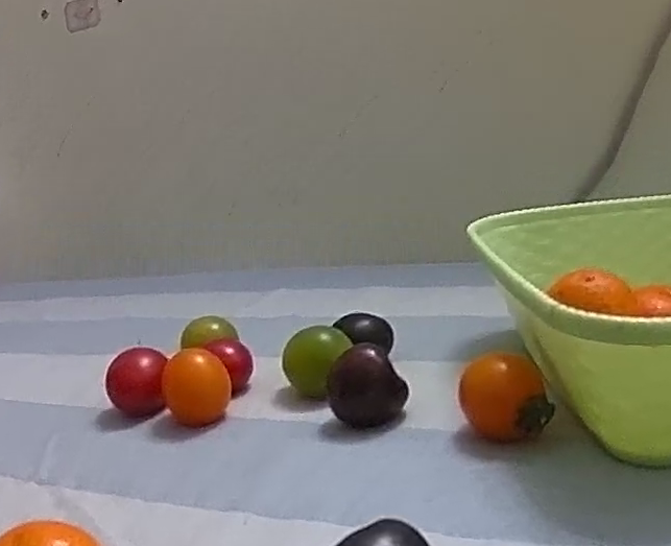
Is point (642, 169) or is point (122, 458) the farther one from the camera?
point (642, 169)

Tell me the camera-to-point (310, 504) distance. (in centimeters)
around 23.5 centimetres

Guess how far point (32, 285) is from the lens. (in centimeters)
around 65.4 centimetres

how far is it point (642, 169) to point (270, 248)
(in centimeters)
around 26.9 centimetres

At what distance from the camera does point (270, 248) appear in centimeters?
around 57.5 centimetres

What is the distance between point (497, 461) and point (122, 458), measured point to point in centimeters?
around 14.4 centimetres

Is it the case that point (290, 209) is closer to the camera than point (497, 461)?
no

